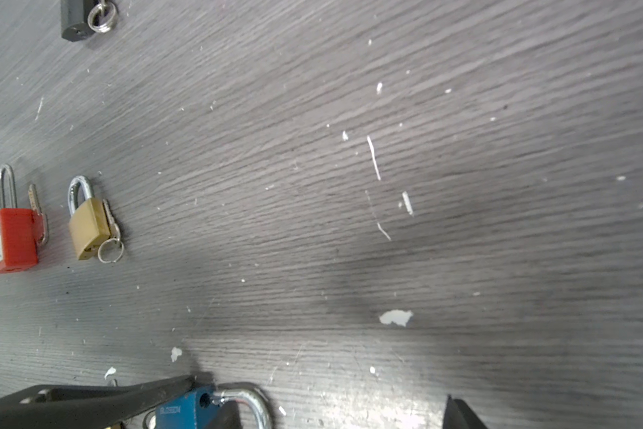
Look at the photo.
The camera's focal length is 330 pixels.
With the camera turning leftward, would whatever is at the centre of the current view leave the shot later or earlier than the brass padlock at (90, 228)?
Earlier
Would a gripper nudging the brass padlock at (90, 228) straight to the image's vertical midline push it left or right?
Right
Suppose someone nudged the key at (34, 199) farther from the gripper. In the camera's view, would it shift left or right?
Left
